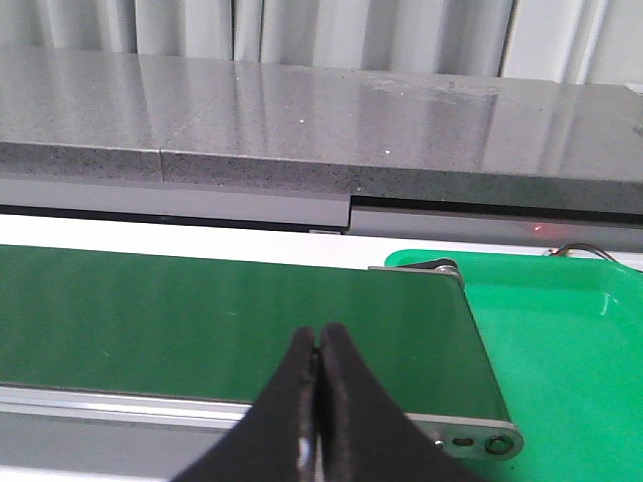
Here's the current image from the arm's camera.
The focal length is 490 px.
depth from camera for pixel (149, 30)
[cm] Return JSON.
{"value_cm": 108.8}

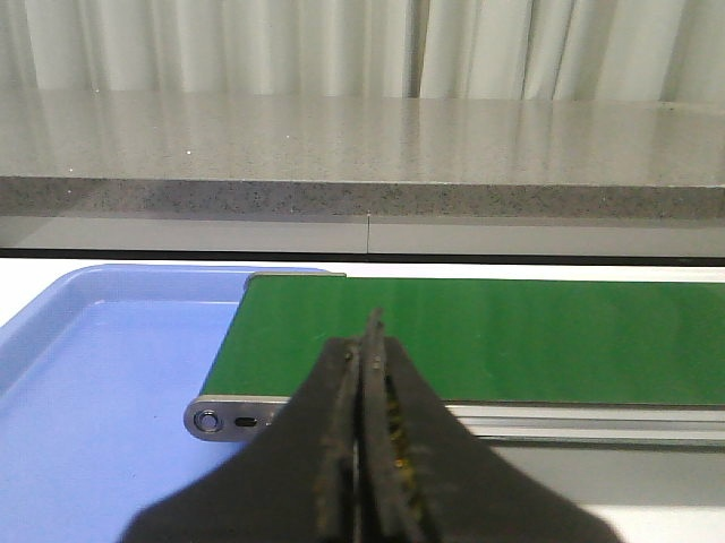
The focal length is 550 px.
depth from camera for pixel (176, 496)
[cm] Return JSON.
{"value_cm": 6.3}

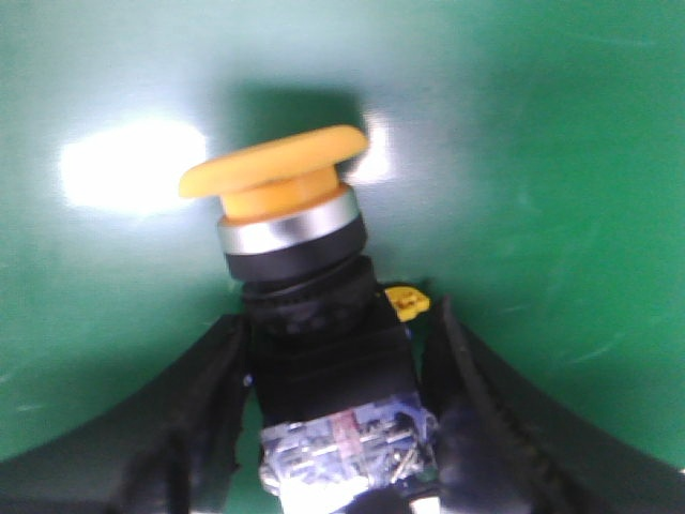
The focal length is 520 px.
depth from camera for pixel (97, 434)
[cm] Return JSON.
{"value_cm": 7.4}

